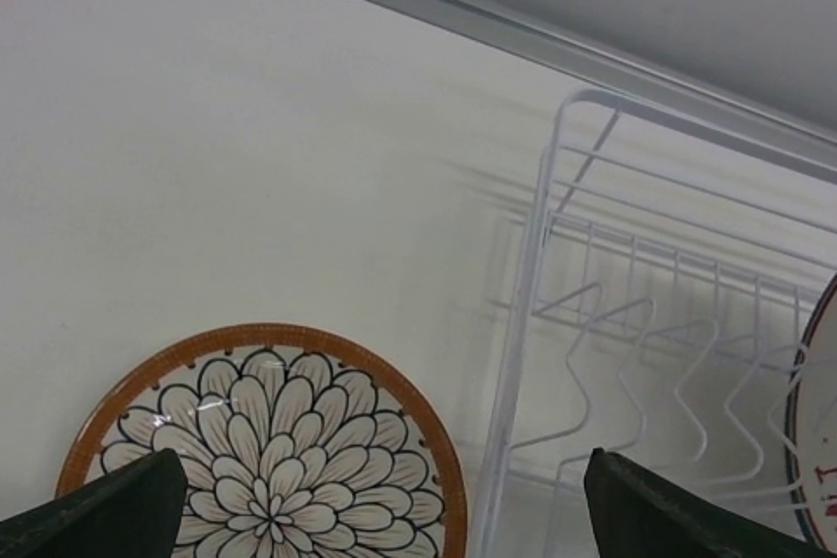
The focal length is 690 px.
1. To move the rack seen at (686,243) closer to the middle of the picture, which way would it have to go, right or left?
Left
2. If someone blew on the rack seen at (686,243) from the side facing the middle of the photo, which way would it drift in the image, left or right?
Right
